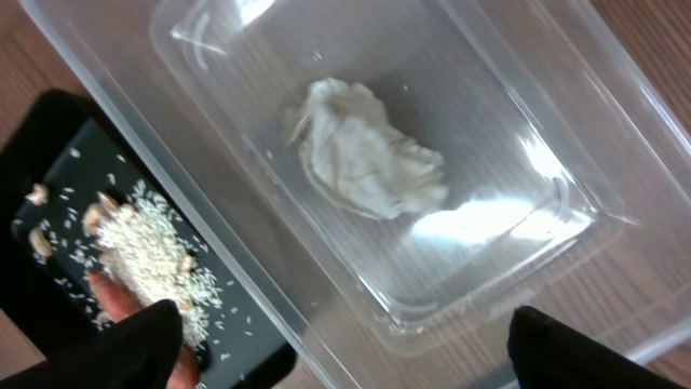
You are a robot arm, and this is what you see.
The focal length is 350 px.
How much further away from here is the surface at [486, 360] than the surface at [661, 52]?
4.9 centimeters.

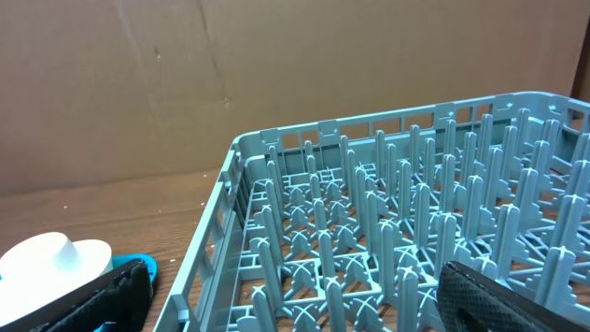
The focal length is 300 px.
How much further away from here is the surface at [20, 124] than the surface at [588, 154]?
26.2 centimeters.

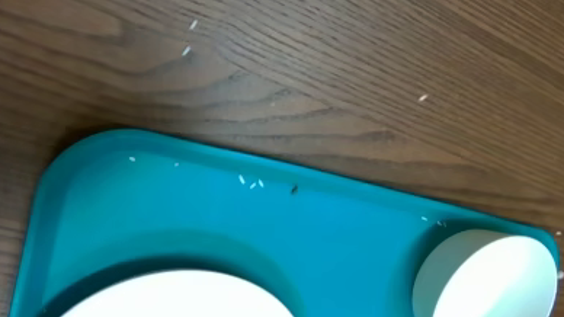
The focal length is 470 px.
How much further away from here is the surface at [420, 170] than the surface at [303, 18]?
5.1 centimeters.

